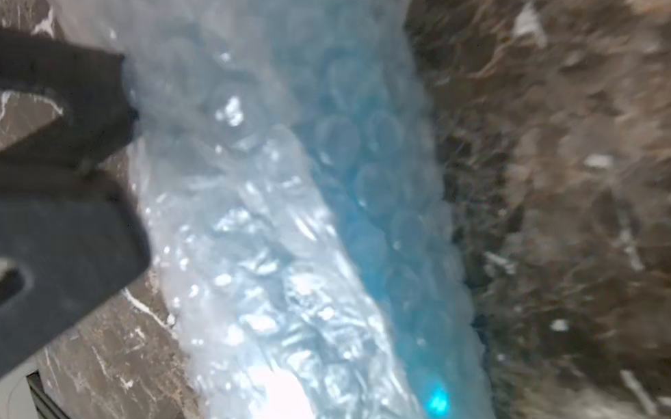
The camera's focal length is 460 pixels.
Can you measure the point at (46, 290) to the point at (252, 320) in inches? 1.5 in.
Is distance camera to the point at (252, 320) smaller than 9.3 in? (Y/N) Y.
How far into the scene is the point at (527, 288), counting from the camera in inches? 4.3 in.
